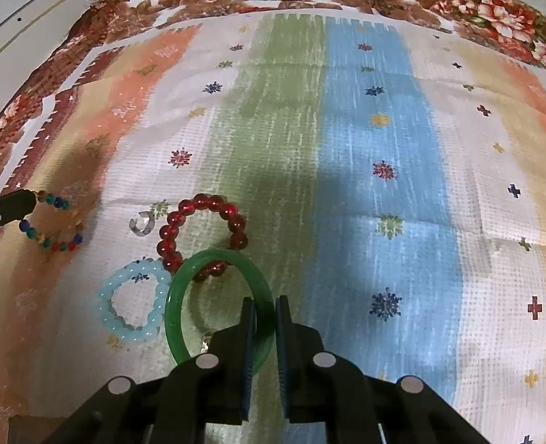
1. What is the depth value of the spot at pixel (499,173) (cm)?
21.2
2. What is the depth value of the spot at pixel (347,340) (cm)?
16.9
3. What is the depth value of the spot at pixel (338,381) (cm)?
6.6
4. What is the depth value of the spot at pixel (444,322) (cm)?
16.3
5. What is the depth value of the spot at pixel (473,139) (cm)?
23.5
6. What is the depth value of the spot at pixel (112,195) (cm)?
25.1
7. Let me know the depth of the spot at pixel (174,214). In cm, please.
22.7
